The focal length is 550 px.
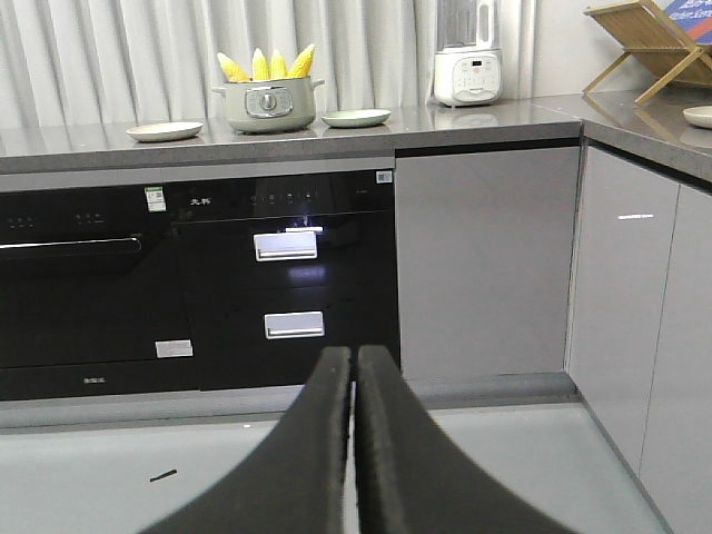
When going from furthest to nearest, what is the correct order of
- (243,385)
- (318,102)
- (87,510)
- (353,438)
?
1. (318,102)
2. (243,385)
3. (87,510)
4. (353,438)

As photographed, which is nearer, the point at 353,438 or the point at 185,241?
the point at 353,438

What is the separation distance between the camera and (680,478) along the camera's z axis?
101.2 cm

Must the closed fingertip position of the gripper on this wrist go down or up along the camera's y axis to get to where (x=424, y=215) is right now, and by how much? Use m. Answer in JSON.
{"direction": "up", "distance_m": 0.121}

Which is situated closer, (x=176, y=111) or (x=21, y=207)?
(x=21, y=207)

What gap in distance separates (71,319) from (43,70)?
37.70 inches

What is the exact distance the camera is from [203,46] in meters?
1.896

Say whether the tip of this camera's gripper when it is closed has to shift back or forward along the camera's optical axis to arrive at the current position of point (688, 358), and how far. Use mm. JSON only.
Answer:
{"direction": "forward", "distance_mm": 844}

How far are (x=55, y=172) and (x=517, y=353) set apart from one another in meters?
1.331

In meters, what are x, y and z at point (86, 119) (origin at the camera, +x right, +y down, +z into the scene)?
(-0.968, -0.467, 1.983)

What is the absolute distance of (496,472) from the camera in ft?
4.495

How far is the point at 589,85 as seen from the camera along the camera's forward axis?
1899 millimetres

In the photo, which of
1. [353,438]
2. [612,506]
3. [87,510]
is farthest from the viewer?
[87,510]

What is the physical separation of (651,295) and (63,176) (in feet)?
4.513

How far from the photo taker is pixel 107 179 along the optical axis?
4.609ft

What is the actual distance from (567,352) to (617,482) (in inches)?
14.60

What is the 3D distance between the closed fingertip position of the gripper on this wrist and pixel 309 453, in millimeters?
45

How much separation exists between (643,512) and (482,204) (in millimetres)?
784

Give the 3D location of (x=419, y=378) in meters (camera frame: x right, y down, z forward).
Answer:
(0.183, 0.378, 1.621)

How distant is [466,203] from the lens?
4.688 ft

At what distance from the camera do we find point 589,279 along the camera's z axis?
54.66 inches

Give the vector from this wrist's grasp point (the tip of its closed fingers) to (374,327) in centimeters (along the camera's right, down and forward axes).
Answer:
(4.8, 19.0, 144.0)

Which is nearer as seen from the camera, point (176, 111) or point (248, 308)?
point (248, 308)

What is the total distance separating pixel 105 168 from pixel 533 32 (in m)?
1.408

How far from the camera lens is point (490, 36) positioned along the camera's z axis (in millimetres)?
1722

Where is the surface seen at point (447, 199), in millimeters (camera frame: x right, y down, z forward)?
(234, -131, 1426)

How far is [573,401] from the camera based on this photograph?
5.276 ft
